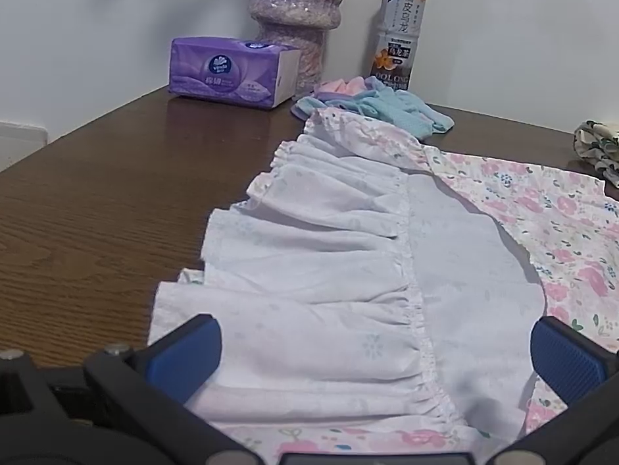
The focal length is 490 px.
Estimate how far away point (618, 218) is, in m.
0.39
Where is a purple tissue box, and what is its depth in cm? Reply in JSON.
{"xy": [214, 68], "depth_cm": 51.7}
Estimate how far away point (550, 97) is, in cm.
77.4
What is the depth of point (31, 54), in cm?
73.4
